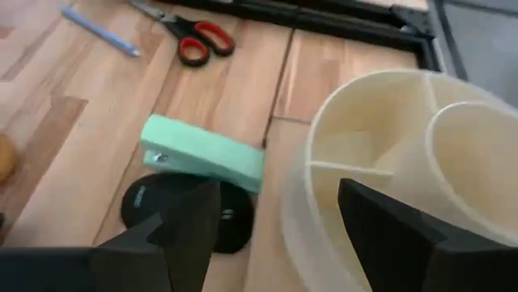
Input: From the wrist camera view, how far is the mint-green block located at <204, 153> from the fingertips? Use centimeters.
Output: 12.5
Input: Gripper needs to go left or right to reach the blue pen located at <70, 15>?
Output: left
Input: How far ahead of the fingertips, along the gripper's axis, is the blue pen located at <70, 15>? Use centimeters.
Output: 29.6
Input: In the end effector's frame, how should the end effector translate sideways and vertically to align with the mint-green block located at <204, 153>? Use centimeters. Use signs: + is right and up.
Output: (-5.5, -2.7)
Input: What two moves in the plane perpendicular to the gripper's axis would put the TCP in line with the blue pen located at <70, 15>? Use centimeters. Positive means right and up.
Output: (-26.3, 9.8)
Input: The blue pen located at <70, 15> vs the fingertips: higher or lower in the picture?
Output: higher
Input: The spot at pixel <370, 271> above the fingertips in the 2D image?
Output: no
